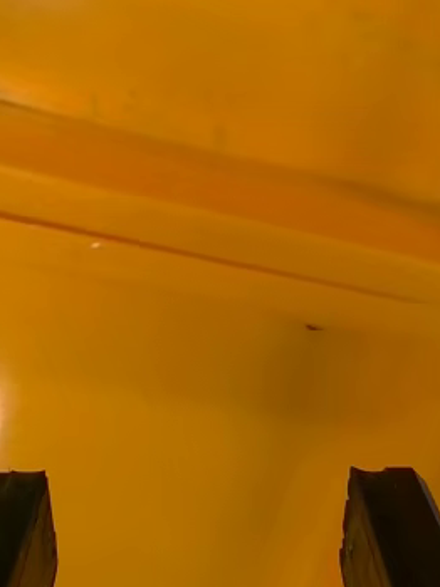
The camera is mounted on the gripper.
> closer to camera: point (224, 540) or point (328, 222)?
[A] point (328, 222) [B] point (224, 540)
A
> the depth at point (331, 220)?
[A] 0.239 meters [B] 0.489 meters
A
> What's the camera depth reading for point (288, 542)?
[A] 0.613 meters [B] 1.021 meters [C] 0.368 meters
C
> As seen in the photo, which lies farther from the camera: point (286, 364) or point (338, 160)?
[A] point (338, 160) [B] point (286, 364)
B
> Let me know the depth of point (68, 566).
[A] 0.631 meters [B] 1.116 meters [C] 0.357 meters
C
> What is the Euclidean distance between point (286, 364) and point (331, 220)?
[A] 0.056 meters [B] 0.099 meters
B
> Point (328, 222) and point (288, 542): distance?
[A] 0.103 meters [B] 0.202 meters [C] 0.052 meters [D] 0.027 meters
B
